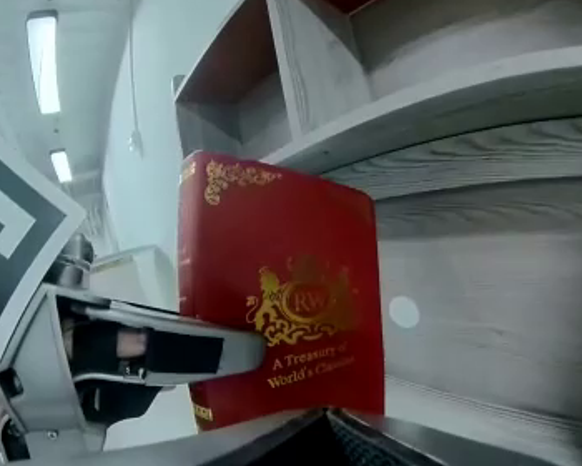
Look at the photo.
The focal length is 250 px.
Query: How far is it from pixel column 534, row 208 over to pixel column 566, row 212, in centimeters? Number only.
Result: 3.1
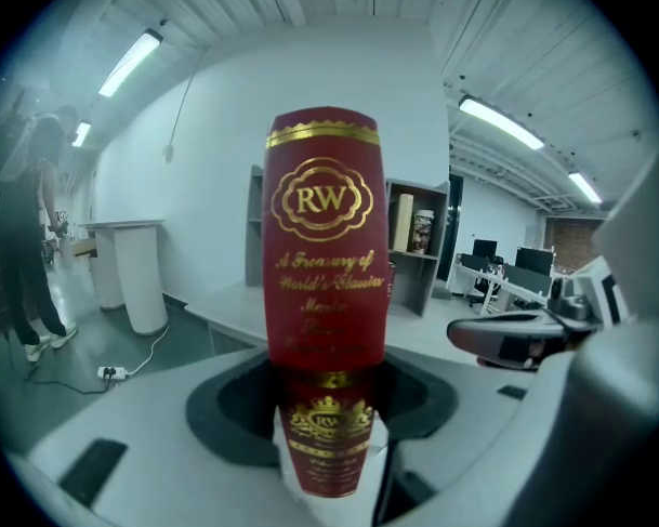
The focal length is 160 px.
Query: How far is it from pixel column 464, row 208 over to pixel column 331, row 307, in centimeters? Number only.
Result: 449.5
